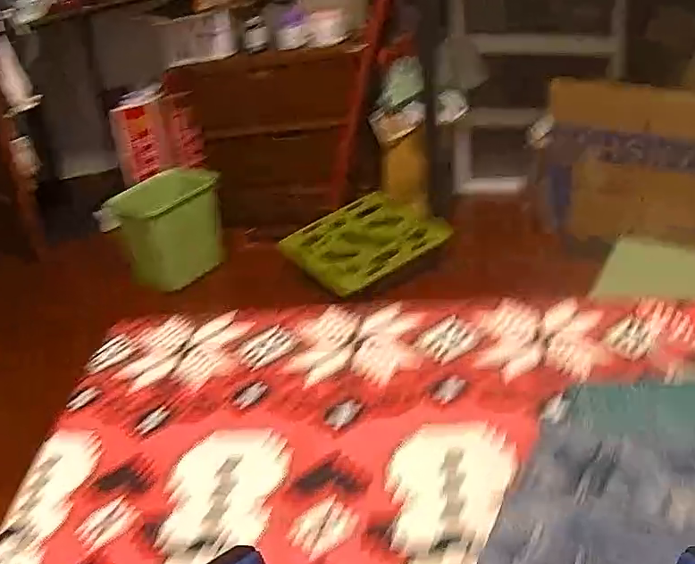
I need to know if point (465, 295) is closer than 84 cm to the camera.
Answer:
nope
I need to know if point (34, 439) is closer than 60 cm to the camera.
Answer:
nope
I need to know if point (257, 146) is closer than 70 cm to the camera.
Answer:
nope
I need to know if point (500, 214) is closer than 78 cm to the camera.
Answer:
nope
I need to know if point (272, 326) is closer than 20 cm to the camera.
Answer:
nope
